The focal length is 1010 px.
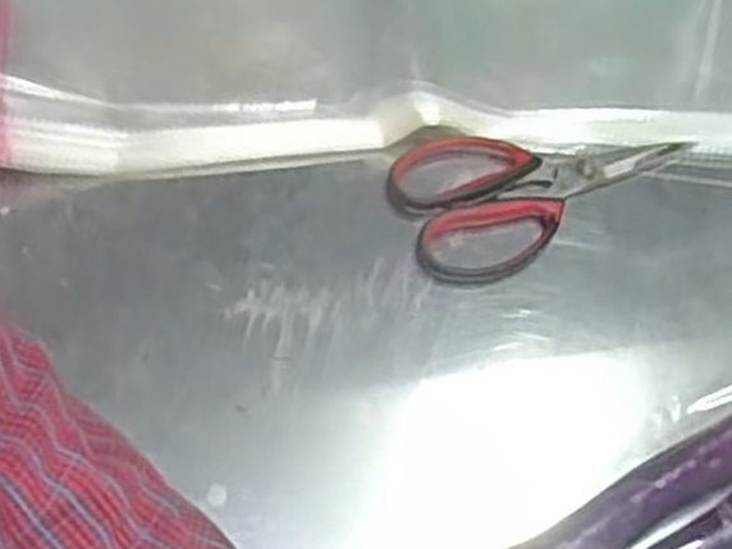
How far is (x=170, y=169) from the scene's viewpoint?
0.610 metres

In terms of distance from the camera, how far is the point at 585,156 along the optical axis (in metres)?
0.630

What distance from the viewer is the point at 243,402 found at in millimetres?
542

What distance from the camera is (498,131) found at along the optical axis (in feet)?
2.061

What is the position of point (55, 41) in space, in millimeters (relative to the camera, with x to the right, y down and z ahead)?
(-206, -154, 648)

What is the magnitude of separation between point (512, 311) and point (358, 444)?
12.1cm

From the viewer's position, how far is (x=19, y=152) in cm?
57.9

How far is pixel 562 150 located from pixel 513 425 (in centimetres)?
18.8

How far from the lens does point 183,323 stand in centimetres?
56.3

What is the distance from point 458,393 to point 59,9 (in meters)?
0.370

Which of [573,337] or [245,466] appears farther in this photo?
[573,337]

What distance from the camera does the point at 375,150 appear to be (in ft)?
2.057

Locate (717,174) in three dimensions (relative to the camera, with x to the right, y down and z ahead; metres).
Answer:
(0.215, -0.062, 0.647)

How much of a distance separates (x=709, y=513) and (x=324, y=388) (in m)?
0.199

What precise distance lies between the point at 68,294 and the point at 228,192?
0.116 meters

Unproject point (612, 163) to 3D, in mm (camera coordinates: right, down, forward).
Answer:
(149, -69, 634)

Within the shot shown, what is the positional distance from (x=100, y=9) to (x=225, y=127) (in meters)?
0.139

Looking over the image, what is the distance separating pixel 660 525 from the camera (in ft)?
1.654

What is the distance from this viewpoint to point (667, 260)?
61.2 cm
